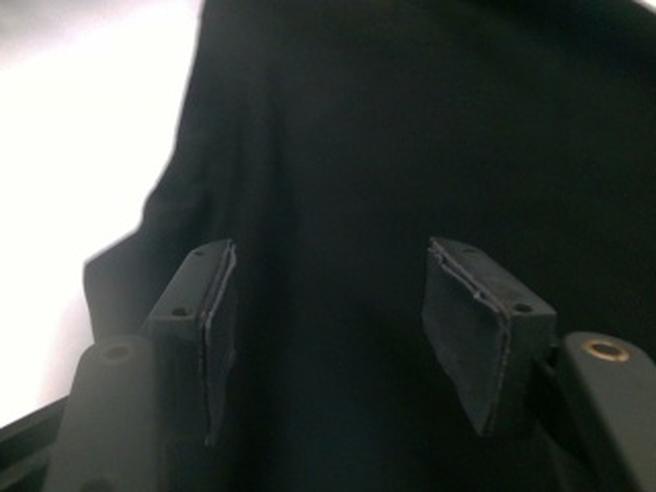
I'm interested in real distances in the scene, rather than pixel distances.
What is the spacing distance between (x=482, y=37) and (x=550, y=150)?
0.223 feet

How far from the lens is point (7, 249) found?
0.546 feet

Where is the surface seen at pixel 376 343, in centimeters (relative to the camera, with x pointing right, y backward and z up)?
(1.3, -12.3, -2.6)

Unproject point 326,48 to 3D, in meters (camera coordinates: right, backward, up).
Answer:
(-0.001, -0.213, 0.095)

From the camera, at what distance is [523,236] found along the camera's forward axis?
0.487 ft

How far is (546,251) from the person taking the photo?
14.4cm

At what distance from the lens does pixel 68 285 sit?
155 millimetres

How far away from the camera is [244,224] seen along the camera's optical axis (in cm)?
16.2

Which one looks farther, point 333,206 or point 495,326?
point 333,206

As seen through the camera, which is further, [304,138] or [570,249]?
[304,138]

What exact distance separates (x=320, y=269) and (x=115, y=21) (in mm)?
205

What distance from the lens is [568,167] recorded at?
16.9cm

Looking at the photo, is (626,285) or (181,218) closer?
(626,285)

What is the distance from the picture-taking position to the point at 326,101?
19.4cm

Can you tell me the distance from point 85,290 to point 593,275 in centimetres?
16.6

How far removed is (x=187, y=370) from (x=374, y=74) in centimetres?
16.9

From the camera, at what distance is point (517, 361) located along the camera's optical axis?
0.07 metres

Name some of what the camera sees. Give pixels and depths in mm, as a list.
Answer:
- cloth [431,124]: 183 mm
